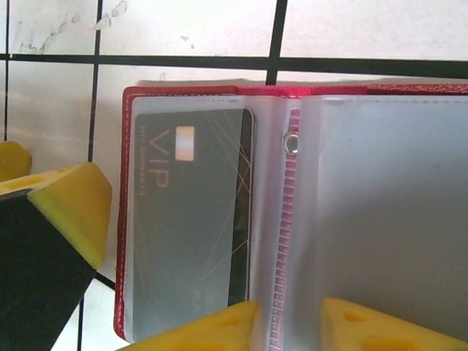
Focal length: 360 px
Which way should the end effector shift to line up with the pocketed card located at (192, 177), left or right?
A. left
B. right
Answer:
A
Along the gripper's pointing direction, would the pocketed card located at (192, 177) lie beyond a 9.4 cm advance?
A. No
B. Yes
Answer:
A
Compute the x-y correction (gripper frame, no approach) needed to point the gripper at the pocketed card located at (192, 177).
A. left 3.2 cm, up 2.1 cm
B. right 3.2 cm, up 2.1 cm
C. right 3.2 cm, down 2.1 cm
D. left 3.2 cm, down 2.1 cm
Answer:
A
